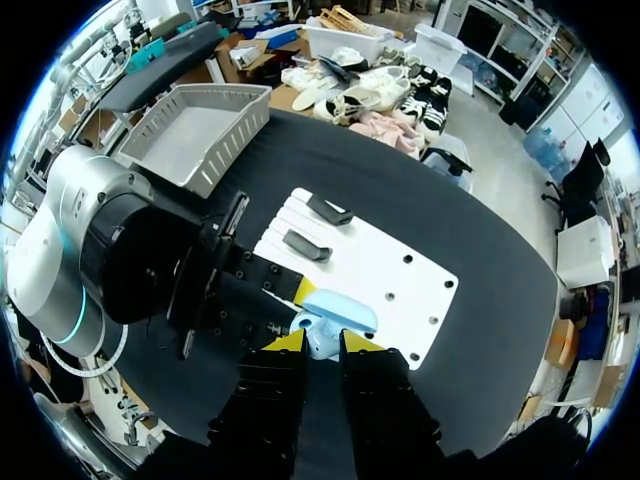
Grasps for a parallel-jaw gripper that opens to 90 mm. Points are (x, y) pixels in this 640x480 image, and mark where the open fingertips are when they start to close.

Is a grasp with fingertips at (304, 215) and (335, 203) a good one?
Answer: Yes

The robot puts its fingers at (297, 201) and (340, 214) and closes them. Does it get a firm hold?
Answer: No

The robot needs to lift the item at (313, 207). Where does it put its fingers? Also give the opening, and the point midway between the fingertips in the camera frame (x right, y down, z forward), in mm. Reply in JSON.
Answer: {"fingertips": [[321, 227], [335, 203]], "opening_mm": 42, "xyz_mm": [6, -52, 301]}

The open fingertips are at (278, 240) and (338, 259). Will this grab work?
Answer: Yes

